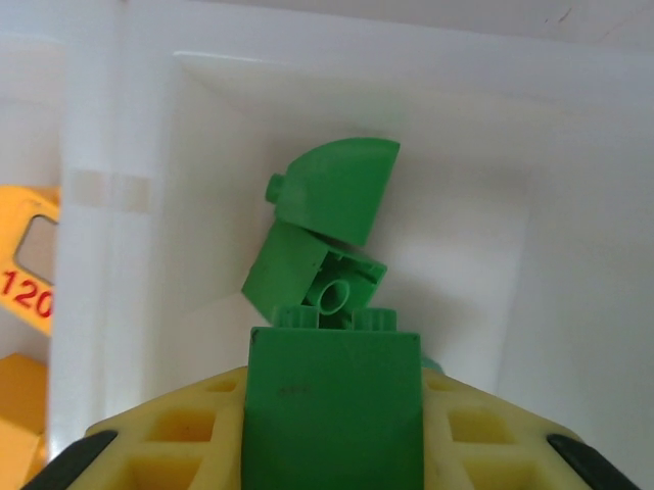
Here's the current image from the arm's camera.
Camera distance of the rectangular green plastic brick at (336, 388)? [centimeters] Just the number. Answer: 6.9
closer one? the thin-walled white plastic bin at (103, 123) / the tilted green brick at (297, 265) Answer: thin-walled white plastic bin
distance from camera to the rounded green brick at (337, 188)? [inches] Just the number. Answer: 4.5
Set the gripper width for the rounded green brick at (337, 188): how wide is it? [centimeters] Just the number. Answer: 2.8
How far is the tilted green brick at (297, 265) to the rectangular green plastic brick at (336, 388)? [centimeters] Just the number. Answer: 5.8
